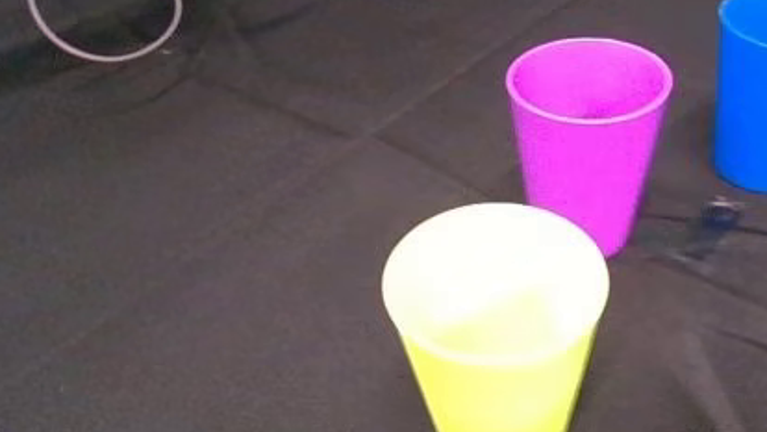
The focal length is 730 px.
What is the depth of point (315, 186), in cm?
37.9
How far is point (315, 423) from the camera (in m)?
0.274
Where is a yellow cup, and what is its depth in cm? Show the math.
Position in the image: (495, 290)
Edges: (415, 375), (606, 297)
Size in the image = √((606 − 415)² + (375 − 297)²) = 206 px
Actual size ≈ 6.0 cm
Depth = focal length × actual size / size in the image = 730 × 6.0 / 206 = 21.3 cm
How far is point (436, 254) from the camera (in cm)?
22.2
